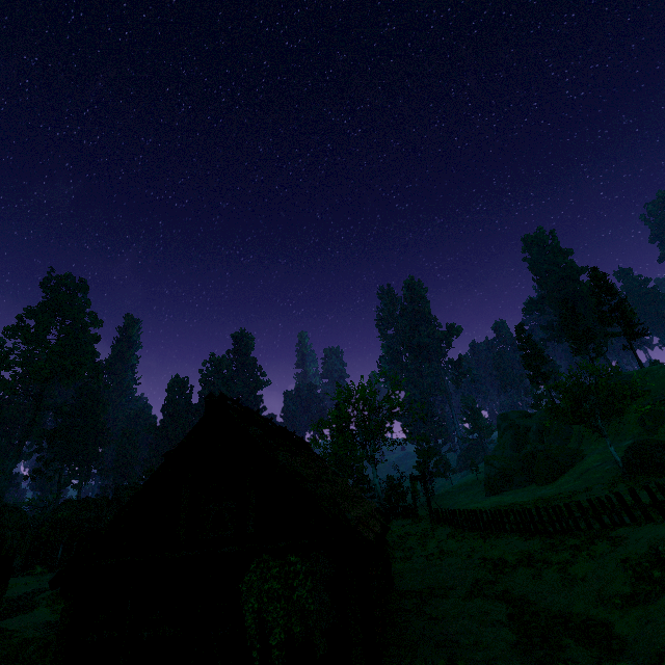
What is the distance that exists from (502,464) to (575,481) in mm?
12272

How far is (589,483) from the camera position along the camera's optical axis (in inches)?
1221

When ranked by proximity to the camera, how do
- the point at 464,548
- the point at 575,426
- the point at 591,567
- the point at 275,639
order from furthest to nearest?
the point at 575,426, the point at 464,548, the point at 591,567, the point at 275,639

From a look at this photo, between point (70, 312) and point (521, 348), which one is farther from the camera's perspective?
point (70, 312)

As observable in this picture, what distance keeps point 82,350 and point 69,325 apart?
6.71m

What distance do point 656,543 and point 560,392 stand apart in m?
22.8

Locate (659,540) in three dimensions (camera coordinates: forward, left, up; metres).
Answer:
(11.15, -10.96, -6.99)

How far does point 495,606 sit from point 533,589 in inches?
73.6

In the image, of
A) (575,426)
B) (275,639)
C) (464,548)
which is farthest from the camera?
(575,426)

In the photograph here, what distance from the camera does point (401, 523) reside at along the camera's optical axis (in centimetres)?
3059

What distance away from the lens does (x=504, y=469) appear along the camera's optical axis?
45531 millimetres

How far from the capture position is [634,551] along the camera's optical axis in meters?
11.7

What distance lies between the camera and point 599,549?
13.3m

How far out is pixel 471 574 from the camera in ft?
55.8

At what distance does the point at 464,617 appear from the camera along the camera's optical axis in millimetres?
12672

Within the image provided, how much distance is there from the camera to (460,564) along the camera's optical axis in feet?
59.9

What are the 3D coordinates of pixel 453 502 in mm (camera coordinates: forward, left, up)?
(47156, -17168, -24094)

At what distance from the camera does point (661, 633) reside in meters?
8.79

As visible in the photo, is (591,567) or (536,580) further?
(536,580)

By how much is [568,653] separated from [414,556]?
1366 centimetres

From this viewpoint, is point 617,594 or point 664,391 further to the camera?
point 664,391

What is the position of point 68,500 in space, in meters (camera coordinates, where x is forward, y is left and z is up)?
(37.69, 29.97, -19.02)

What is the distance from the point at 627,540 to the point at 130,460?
9235cm
